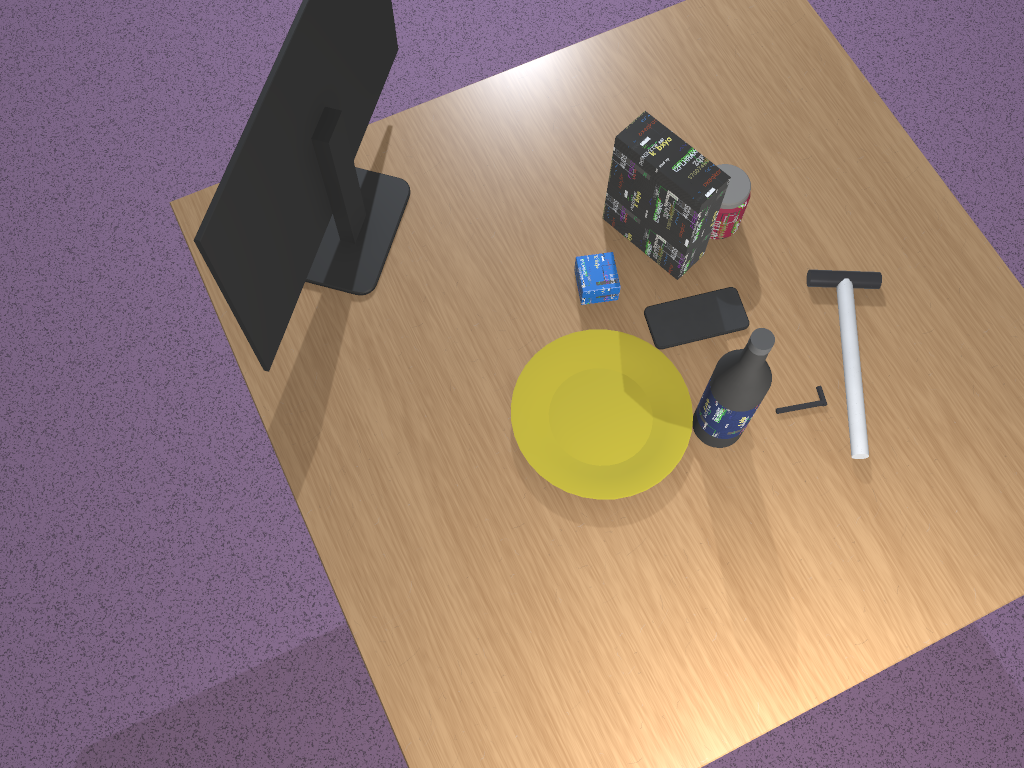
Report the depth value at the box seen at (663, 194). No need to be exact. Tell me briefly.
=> About 1.5m from the camera.
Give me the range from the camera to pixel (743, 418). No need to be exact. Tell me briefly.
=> Roughly 1.5m from the viewpoint.
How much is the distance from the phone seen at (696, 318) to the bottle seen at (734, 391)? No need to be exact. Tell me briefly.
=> That's roughly 0.3m.
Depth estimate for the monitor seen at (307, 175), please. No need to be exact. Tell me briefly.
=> It's about 1.5m away.
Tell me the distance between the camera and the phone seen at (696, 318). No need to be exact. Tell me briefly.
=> I'd say 1.6m.
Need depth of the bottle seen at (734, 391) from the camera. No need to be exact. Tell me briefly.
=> Maybe 1.4m.
